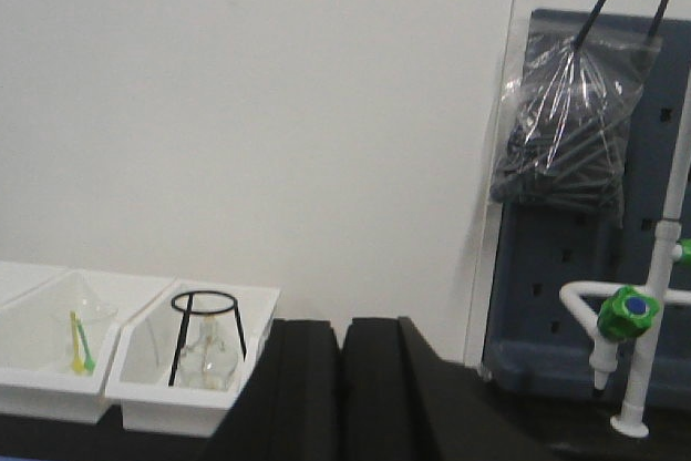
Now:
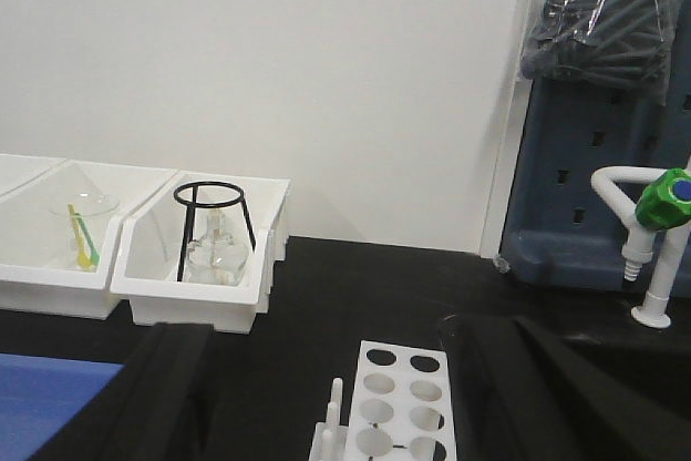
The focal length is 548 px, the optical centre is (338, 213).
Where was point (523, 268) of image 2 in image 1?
[504, 377]
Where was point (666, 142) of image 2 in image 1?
[628, 259]
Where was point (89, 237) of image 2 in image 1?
[85, 343]
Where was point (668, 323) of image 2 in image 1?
[646, 432]
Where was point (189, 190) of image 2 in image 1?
[186, 298]
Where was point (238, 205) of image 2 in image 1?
[231, 313]
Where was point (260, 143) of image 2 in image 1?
[254, 254]
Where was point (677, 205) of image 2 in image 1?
[630, 319]
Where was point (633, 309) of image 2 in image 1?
[612, 418]
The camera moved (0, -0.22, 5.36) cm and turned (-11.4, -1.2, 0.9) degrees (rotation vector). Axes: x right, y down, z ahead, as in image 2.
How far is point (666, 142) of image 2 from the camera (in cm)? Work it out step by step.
Match in image 1: (628, 259)
Lens distortion: small
Without the rotation = (628, 259) rotated by (11.4, 1.2, -0.9) degrees = (644, 145)
Shift in x = 644 - 666 = -22 px
Pixels from centre = 644 - 338 = 306 px
Depth = (focal length × move right - pixels from centre × move ahead) / shift = (548 × 0 - 306 × 5.36) / (-22) = (0 - 1640.16) / (-22) = -1640.16 / (-22) = 74.6 cm
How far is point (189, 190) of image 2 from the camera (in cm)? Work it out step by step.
Match in image 1: (186, 298)
Lens distortion: small
Without the rotation = (186, 298) rotated by (11.4, 1.2, -0.9) degrees = (200, 190)
Shift in x = 200 - 189 = 11 px
Pixels from centre = 200 - 338 = -138 px
Depth = (focal length × move right - pixels from centre × move ahead) / shift = (548 × 0 - (-138) × 5.36) / 11 = (0 - (-739.68)) / 11 = 739.68 / 11 = 67.2 cm
